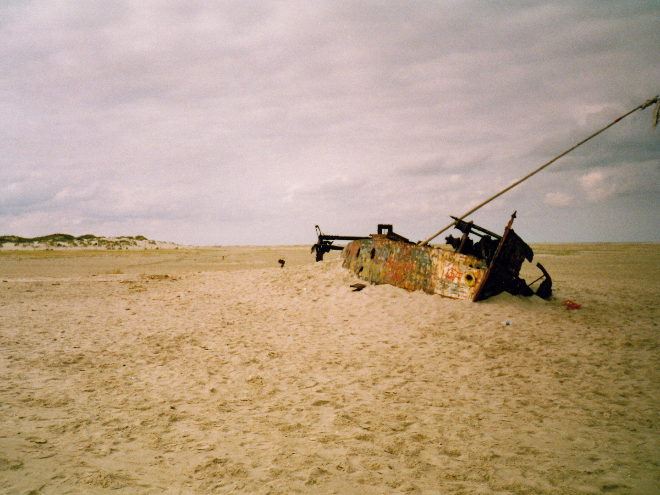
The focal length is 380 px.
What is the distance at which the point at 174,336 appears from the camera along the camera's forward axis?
7.44 m

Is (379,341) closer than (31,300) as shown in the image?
Yes

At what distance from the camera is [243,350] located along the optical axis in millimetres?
6695

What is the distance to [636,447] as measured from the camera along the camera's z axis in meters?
3.68

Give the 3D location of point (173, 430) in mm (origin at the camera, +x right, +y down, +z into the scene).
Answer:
(-1576, 1834, 3778)

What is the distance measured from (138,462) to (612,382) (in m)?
5.86

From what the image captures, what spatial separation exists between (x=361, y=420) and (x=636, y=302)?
988 cm

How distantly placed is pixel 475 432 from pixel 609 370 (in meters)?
3.26

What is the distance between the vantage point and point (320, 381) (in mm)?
5309

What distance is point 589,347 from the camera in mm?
6816

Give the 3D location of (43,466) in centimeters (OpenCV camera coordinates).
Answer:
(-231, 177, 300)

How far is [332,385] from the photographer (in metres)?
5.14

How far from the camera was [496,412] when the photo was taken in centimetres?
439

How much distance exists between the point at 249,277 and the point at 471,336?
952 cm

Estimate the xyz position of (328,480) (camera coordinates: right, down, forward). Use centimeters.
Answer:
(-2, 184, 302)

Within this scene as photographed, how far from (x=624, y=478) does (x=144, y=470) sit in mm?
3862

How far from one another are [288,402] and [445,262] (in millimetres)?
6154

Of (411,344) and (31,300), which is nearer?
(411,344)

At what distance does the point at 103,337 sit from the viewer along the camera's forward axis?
7.29m

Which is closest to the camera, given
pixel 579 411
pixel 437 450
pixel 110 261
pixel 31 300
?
pixel 437 450

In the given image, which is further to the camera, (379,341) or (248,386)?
(379,341)

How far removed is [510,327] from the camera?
25.3 ft

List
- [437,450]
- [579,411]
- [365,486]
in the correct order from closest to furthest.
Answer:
[365,486]
[437,450]
[579,411]
